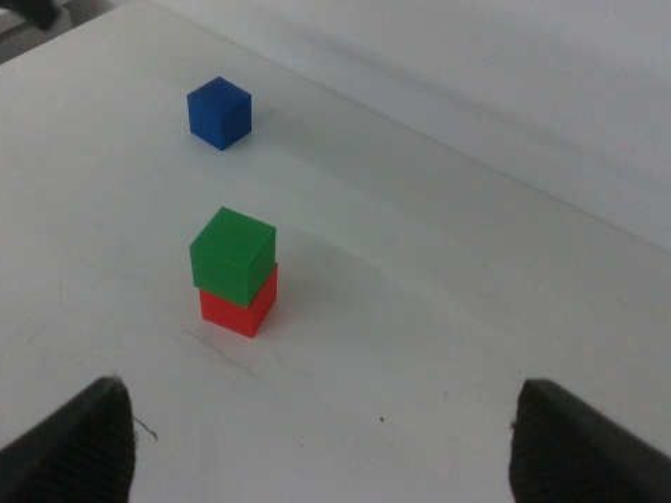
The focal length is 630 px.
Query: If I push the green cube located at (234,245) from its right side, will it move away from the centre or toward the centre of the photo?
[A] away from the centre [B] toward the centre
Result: [A]
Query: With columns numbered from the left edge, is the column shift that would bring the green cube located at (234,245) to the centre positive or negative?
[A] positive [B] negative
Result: [A]
